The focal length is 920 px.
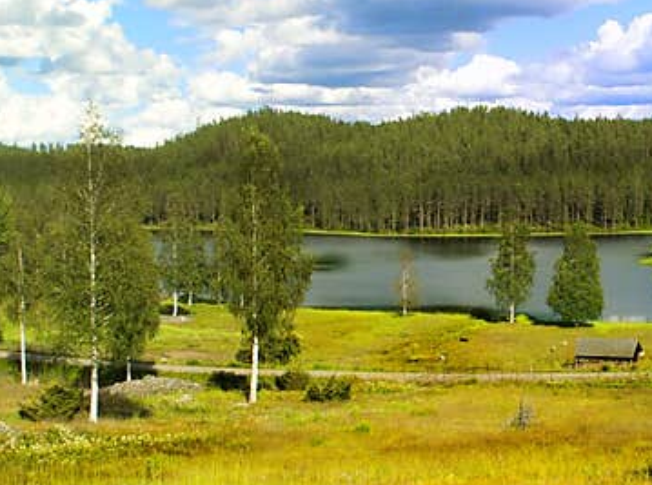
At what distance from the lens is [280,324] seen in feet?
208

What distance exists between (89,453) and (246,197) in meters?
30.5

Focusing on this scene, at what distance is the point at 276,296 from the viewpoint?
61.2 meters

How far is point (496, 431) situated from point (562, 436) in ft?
11.4

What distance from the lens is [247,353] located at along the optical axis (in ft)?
264

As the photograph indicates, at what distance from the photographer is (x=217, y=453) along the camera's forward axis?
32946mm

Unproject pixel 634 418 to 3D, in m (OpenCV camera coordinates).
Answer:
(14.39, 8.24, 41.11)

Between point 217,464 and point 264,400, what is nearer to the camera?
point 217,464

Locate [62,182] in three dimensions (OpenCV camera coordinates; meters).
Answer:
(-13.44, -3.03, 51.19)

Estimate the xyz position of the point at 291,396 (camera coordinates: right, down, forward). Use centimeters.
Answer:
(-213, 1037, 6228)

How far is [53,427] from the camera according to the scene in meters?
43.3

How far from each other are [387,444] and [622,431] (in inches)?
367

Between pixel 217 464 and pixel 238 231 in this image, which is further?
pixel 238 231

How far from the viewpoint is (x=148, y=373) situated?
76.5m

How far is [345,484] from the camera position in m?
22.7

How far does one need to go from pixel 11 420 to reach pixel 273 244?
19.0m

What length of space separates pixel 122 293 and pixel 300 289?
1603 centimetres

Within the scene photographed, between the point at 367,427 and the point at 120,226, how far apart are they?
19.1 m

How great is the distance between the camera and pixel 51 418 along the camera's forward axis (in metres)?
50.5

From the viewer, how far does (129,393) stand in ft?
208
